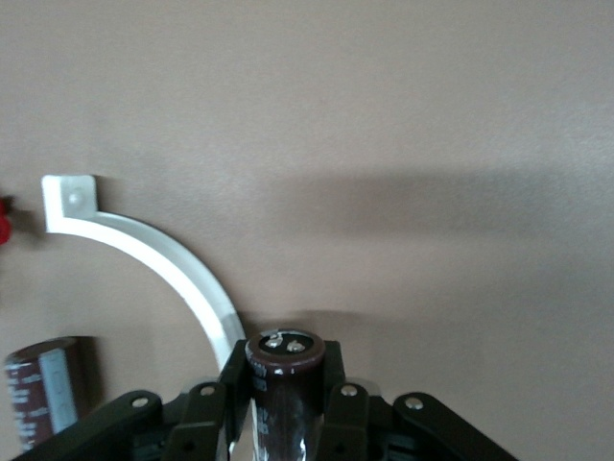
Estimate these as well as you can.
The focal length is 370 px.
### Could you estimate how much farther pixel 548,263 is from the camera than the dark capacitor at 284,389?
The depth offset of pixel 548,263 relative to the dark capacitor at 284,389 is 41 mm.

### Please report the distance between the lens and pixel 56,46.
From the lens, pixel 56,46 is about 178 mm away.

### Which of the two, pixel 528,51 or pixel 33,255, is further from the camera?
Checking pixel 528,51 against pixel 33,255, the farther from the camera turns out to be pixel 33,255.

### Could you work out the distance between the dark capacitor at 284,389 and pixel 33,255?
The dark capacitor at 284,389 and pixel 33,255 are 155 mm apart.

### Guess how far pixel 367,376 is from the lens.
The depth at pixel 367,376 is 185 mm.

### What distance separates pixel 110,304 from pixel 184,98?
In the real scene, pixel 110,304 and pixel 184,98 are separated by 112 mm, point to point.

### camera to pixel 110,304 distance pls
Looking through the camera, pixel 110,304 is about 192 mm away.

